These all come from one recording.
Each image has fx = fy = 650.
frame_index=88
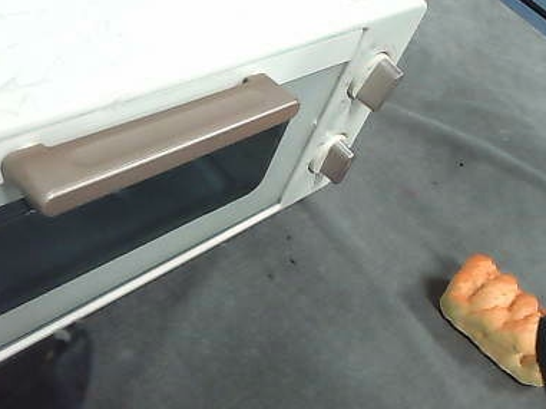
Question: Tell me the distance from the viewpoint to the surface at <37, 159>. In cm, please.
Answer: 24.5 centimetres.

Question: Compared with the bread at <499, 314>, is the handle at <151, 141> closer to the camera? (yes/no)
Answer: Yes.

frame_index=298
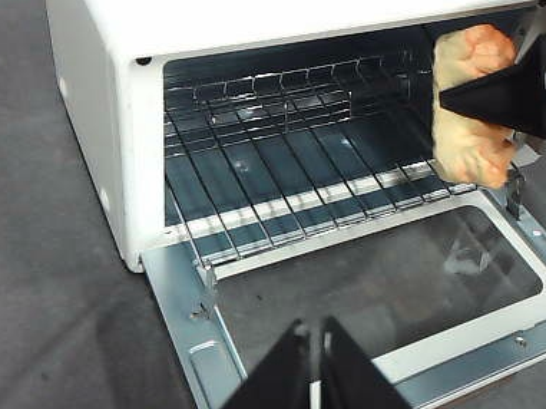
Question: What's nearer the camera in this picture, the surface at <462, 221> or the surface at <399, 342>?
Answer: The surface at <399, 342>.

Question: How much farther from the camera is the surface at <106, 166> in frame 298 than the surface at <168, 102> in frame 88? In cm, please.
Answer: 12.2 centimetres.

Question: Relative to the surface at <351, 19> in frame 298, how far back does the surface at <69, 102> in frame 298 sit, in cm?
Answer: 15.3 centimetres.

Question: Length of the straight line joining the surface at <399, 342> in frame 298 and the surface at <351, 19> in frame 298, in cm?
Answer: 22.8 centimetres.

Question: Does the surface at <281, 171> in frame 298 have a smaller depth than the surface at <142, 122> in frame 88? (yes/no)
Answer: No.

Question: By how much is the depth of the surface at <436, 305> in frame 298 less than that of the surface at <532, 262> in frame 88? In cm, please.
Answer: 11.4 centimetres.

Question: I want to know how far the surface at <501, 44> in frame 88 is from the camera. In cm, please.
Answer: 86.4 centimetres.

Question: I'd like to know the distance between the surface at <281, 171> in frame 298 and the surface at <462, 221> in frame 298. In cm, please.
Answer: 15.8 centimetres.

